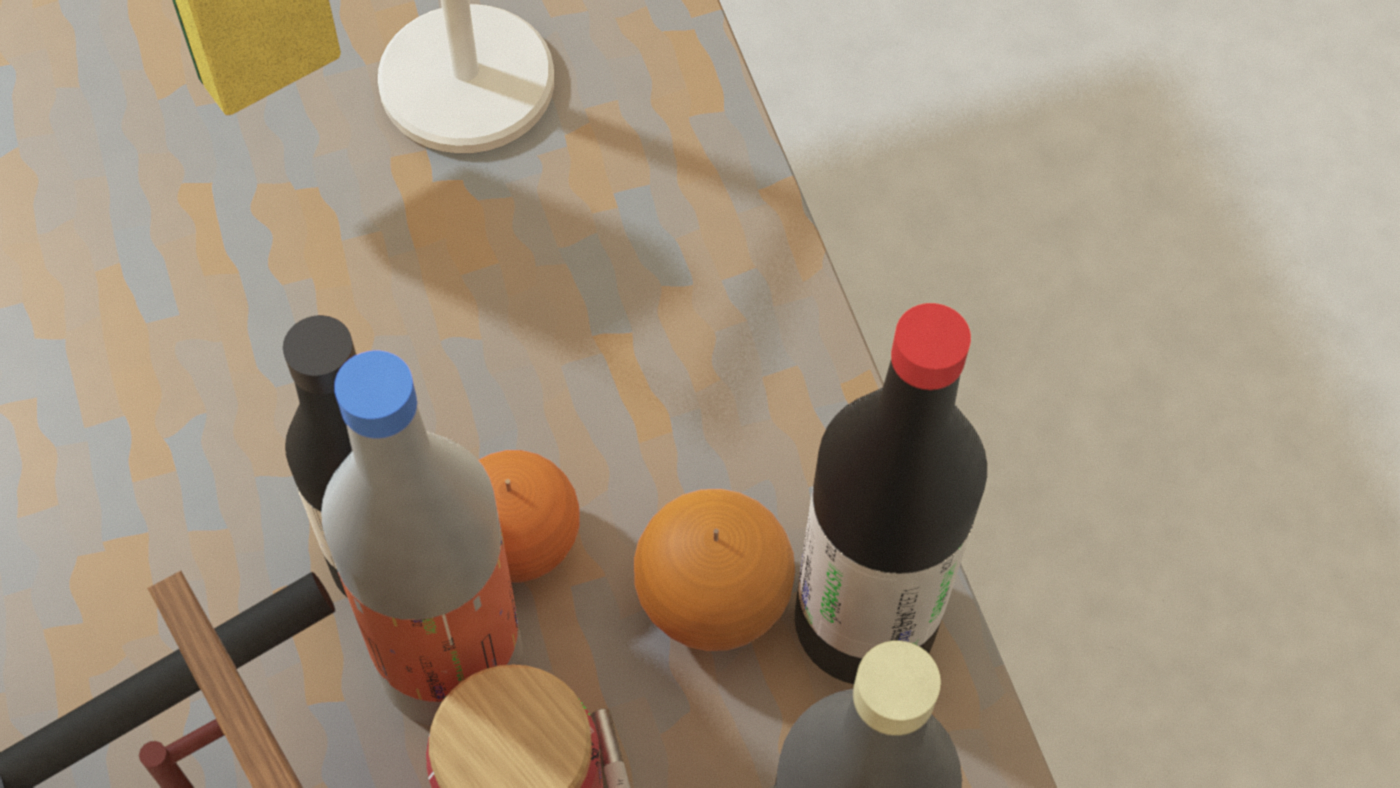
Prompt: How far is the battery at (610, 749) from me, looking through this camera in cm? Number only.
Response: 99.3

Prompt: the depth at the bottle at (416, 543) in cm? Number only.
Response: 82.9

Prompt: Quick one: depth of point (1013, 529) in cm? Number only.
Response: 194.2

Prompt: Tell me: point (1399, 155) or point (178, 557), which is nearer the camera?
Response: point (178, 557)

